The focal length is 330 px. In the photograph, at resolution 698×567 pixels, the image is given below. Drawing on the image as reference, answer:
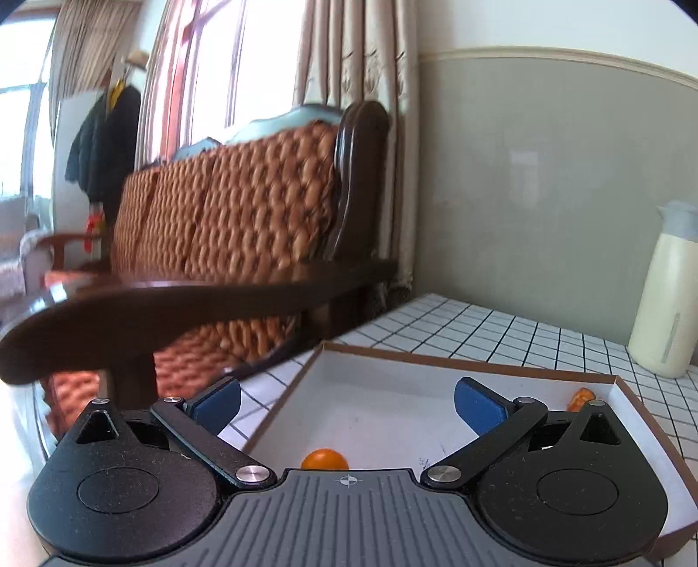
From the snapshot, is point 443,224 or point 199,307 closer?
point 199,307

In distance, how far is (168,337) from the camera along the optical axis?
0.979 feet

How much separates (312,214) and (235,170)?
32.9 cm

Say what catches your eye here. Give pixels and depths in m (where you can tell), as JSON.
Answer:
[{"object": "brown-rimmed white box", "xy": [478, 367], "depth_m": 0.292}, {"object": "orange", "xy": [325, 460]}]

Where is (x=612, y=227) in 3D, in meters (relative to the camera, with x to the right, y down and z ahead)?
(0.485, -0.136, 0.442)

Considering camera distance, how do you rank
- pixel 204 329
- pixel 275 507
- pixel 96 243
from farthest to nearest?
pixel 96 243 → pixel 204 329 → pixel 275 507

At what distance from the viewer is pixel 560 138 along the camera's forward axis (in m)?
0.466

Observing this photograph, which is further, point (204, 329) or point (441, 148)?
point (204, 329)

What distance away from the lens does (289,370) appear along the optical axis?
0.353 metres

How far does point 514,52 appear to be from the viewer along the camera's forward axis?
0.462 metres

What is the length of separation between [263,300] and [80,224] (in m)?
2.176

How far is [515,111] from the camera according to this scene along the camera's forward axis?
0.505 m

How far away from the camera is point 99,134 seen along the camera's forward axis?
137.3cm

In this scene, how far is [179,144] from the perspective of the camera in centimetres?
151.0

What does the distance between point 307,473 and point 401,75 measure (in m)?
0.744

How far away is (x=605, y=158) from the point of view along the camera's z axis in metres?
0.419

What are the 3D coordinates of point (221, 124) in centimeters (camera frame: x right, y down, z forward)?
(-56.6, -78.4, 121.5)

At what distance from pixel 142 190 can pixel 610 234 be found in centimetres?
164.9
